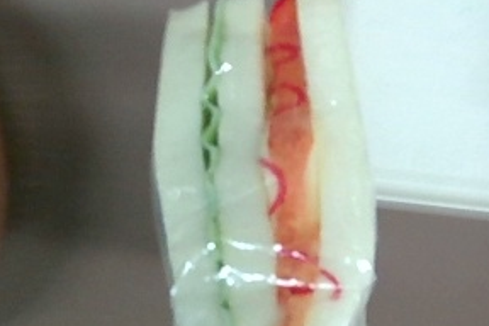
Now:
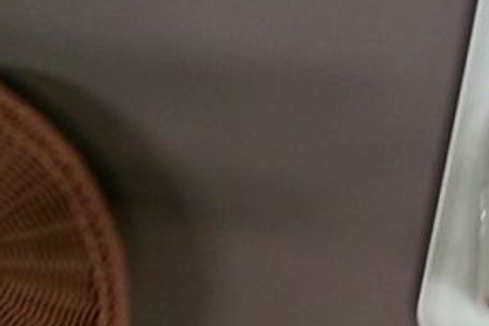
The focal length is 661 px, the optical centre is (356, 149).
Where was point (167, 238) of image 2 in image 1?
[41, 94]
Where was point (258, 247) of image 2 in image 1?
[144, 97]
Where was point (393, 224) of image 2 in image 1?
hidden
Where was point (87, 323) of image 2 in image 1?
out of view
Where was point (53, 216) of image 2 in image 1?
out of view
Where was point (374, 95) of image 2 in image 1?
out of view
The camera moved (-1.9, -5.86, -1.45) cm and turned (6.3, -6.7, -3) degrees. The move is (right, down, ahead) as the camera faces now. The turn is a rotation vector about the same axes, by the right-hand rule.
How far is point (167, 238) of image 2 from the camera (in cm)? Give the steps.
In image 1: (41, 94)
Lens distortion: small
Without the rotation = (41, 94) rotated by (-6.3, 6.7, 3) degrees = (134, 154)
Disparity in y = 154 − 238 = -84 px
Pixels from centre = 154 − 149 = 5 px
Depth = (focal length × move down − pixels from centre × move ahead) / disparity = (661 × (-5.86) − 5 × (-1.45)) / (-84) = (-3873.46 − (-7.25)) / (-84) = -3866.21 / (-84) = 46.0 cm
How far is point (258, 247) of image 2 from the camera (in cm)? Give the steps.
In image 1: (144, 97)
Lens distortion: small
Without the rotation = (144, 97) rotated by (-6.3, 6.7, 3) degrees = (228, 162)
Disparity in y = 162 − 247 = -85 px
Pixels from centre = 162 − 149 = 13 px
Depth = (focal length × move down − pixels from centre × move ahead) / disparity = (661 × (-5.86) − 13 × (-1.45)) / (-85) = (-3873.46 − (-18.85)) / (-85) = -3854.61 / (-85) = 45.3 cm
